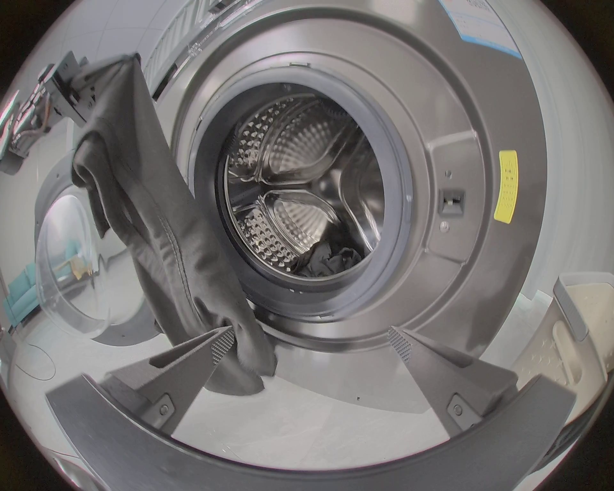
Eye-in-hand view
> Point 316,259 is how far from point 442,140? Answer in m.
about 0.342 m
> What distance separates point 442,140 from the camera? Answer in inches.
about 3.6 in
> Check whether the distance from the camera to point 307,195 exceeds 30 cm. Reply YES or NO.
YES
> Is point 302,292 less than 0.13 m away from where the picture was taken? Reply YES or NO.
NO
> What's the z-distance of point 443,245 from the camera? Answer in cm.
about 11.9 cm
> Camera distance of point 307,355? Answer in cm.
about 27.0 cm
